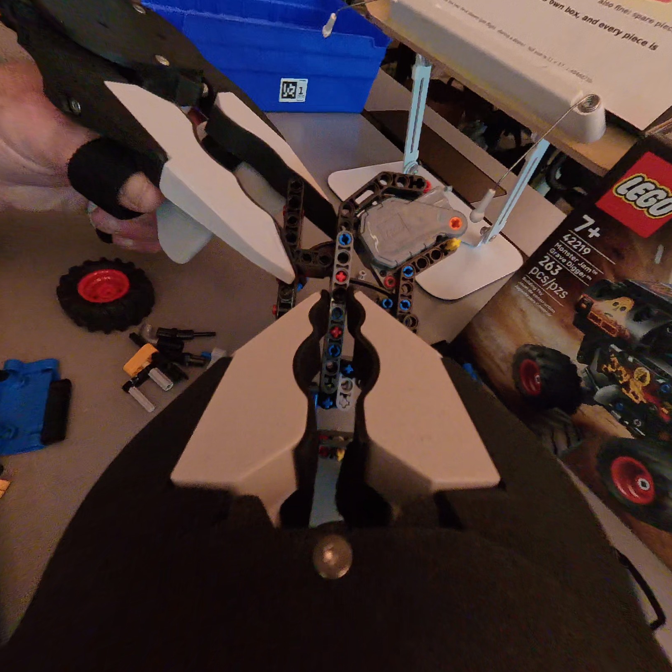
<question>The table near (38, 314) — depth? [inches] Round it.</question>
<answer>Roughly 9 inches</answer>
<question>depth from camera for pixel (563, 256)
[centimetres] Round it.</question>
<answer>Roughly 20 centimetres</answer>
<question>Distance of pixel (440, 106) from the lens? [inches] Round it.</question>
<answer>Roughly 80 inches</answer>
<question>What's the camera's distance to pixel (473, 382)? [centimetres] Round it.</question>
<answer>Roughly 9 centimetres</answer>
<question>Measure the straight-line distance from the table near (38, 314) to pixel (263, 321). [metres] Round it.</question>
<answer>Roughly 0.15 metres</answer>
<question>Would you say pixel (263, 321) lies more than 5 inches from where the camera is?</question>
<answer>Yep</answer>
